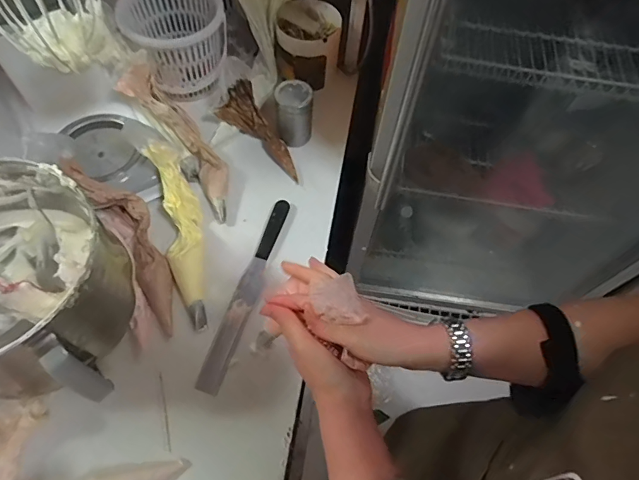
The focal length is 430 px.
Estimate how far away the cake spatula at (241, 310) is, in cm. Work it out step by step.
Endpoints: (287, 201), (204, 392)
Actual size ≈ 31.3 cm
Size in the image = √((287 − 204)² + (392 − 201)²) = 208 px
Depth = focal length × actual size / size in the image = 430 × 31.3 / 208 = 64.7 cm
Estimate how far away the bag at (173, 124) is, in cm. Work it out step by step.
Endpoints: (124, 60), (225, 204)
Actual size ≈ 28.9 cm
Size in the image = √((225 − 124)² + (204 − 60)²) = 176 px
Depth = focal length × actual size / size in the image = 430 × 28.9 / 176 = 70.6 cm
